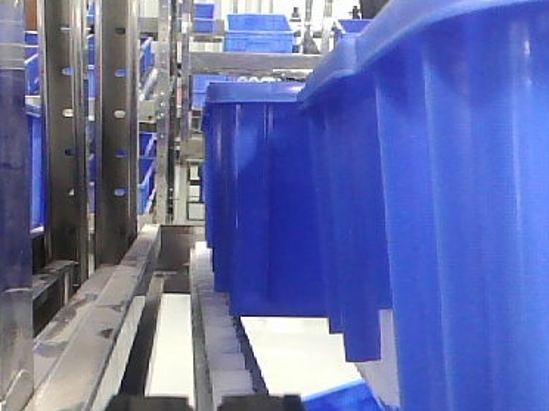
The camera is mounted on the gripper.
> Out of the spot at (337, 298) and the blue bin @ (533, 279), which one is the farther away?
spot at (337, 298)
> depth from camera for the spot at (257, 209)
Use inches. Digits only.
20.7
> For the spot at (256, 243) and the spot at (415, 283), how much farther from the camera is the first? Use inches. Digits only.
11.5
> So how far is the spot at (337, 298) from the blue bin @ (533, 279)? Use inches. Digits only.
8.5
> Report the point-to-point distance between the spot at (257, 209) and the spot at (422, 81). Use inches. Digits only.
12.9
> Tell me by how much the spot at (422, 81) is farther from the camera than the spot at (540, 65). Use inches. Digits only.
1.3
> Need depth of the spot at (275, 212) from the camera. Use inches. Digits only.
20.8
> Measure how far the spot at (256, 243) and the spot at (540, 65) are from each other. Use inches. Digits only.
14.8
